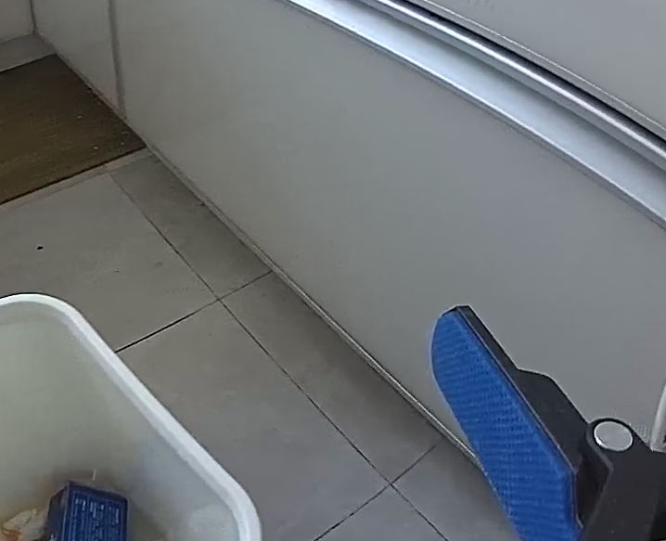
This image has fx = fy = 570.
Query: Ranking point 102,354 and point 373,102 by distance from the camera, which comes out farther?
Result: Point 373,102
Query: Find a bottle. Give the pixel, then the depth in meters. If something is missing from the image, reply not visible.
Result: not visible
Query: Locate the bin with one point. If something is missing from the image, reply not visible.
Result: 92,428
